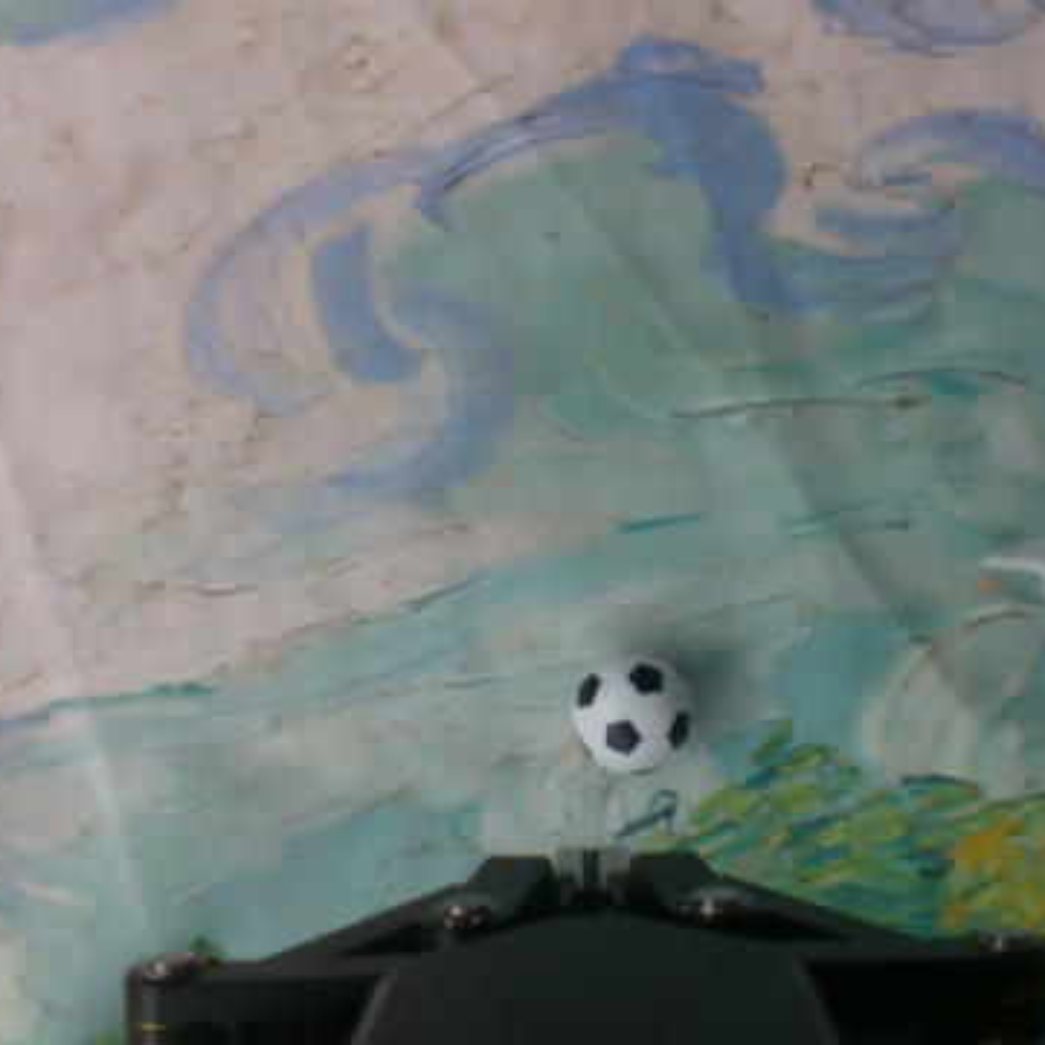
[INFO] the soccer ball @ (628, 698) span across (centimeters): 3.1
